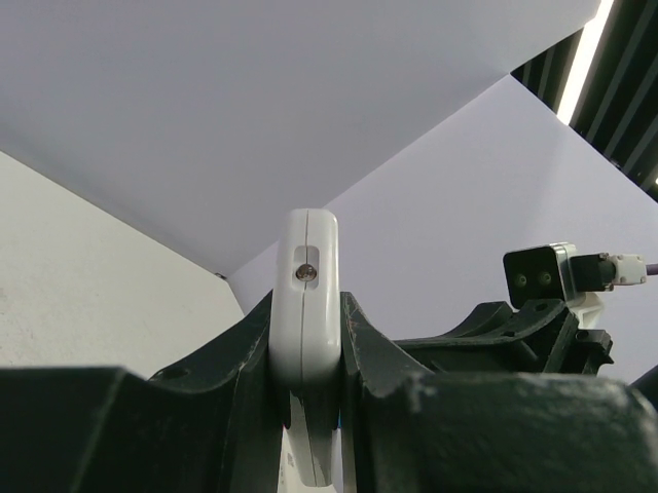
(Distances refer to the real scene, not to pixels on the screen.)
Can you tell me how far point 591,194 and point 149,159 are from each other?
0.923m

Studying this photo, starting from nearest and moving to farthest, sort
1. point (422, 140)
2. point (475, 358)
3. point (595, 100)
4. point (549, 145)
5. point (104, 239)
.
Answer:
point (475, 358) → point (104, 239) → point (549, 145) → point (422, 140) → point (595, 100)

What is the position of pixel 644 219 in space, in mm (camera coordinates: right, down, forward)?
(672, -67, 846)

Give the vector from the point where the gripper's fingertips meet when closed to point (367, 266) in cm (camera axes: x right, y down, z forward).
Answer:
(10.3, 2.0, 83.1)

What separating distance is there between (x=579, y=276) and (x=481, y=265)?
67.7 cm

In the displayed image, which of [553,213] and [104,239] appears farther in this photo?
[553,213]

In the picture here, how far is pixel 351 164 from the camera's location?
100.1cm

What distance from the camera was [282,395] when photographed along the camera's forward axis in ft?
0.252

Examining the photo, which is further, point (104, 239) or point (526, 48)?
point (526, 48)

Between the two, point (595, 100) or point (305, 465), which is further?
point (595, 100)

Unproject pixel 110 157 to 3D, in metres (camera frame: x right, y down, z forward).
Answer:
(-0.365, -0.158, 0.676)

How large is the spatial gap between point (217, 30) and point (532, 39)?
0.799 m

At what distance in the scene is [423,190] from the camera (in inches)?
39.57

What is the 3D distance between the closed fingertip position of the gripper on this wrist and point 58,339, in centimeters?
39.1

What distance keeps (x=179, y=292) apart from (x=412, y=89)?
664 millimetres

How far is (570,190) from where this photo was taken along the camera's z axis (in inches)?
35.66

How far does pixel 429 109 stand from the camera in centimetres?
99.0

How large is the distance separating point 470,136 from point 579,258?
85.2cm

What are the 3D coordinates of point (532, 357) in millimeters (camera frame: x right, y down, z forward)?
(103, 54, 202)

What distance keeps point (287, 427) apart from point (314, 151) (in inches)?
33.69

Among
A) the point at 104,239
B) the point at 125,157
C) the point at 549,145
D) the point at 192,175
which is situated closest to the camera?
the point at 104,239

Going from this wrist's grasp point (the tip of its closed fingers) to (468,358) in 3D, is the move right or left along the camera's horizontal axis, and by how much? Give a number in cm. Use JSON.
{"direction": "right", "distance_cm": 7.4}

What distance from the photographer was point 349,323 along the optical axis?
10.6 centimetres

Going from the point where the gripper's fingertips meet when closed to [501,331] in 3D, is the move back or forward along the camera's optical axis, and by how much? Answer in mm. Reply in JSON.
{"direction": "forward", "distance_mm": 66}

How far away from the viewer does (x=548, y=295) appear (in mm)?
254

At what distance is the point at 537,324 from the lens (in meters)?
0.208

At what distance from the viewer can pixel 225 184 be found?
33.40 inches
